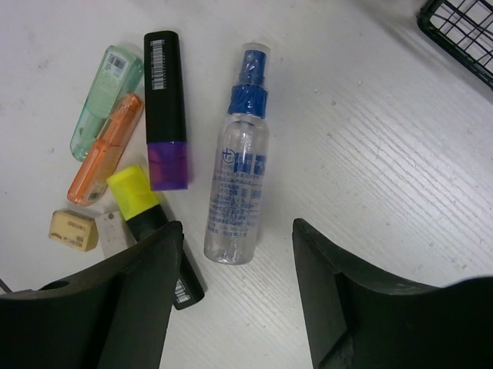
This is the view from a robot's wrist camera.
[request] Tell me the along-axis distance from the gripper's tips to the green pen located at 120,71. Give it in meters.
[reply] Around 0.107 m to go.
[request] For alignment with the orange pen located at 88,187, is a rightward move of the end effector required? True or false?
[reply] false
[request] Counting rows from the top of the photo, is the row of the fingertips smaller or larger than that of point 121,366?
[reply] The row number is smaller for the fingertips.
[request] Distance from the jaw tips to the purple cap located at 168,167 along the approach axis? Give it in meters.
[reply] 0.056 m or so.
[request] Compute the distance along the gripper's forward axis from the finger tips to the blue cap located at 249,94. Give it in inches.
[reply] Looks like 2.9 in.
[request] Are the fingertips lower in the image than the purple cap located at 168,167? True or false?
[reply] True.
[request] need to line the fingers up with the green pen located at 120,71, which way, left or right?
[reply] My answer: left.
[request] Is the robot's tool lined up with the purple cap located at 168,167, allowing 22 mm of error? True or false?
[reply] false
